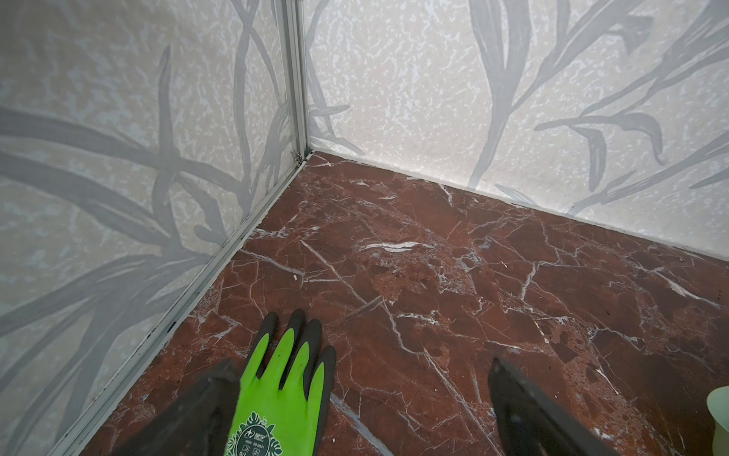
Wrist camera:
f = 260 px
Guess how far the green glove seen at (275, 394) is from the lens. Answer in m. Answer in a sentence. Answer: The estimated depth of the green glove seen at (275, 394) from the camera is 0.252 m.
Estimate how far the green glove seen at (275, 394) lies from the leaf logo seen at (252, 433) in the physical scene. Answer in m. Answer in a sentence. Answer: The distance from the leaf logo seen at (252, 433) to the green glove seen at (275, 394) is 0.032 m.
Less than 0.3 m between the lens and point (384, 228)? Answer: no
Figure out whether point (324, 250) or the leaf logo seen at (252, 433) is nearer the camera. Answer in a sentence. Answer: Out of the leaf logo seen at (252, 433) and point (324, 250), closest to the camera is the leaf logo seen at (252, 433).
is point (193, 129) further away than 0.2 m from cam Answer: yes
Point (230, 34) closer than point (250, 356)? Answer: no
